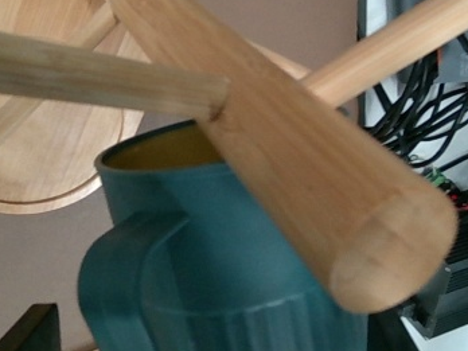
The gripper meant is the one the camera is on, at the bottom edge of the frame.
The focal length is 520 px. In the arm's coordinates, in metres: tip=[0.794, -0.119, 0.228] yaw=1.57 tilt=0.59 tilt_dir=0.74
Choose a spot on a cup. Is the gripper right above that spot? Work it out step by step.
Cup: pixel (256, 308)
Spot straight below the gripper: (213, 336)
Offset right in the picture ≈ 0.007 m
Offset up in the picture ≈ 0.027 m
Picture right, in the arm's axes = (cos(yaw), sin(yaw)) = (cos(1.57), sin(1.57)) = (0.001, 1.000)
Picture up, in the arm's axes = (-sin(yaw), cos(yaw)) = (-1.000, 0.001)
Move = offset right × picture right + offset up × picture up = 0.007 × (0.001, 1.000) + 0.027 × (-1.000, 0.001) = (-0.027, 0.007) m
Target = tip + move = (0.794, -0.119) + (-0.027, 0.007) = (0.767, -0.112) m
Length of the move = √((-0.027)² + 0.007²) = 0.028 m
Lined up (within 0.02 m)? 0.028 ≥ 0.02, so no
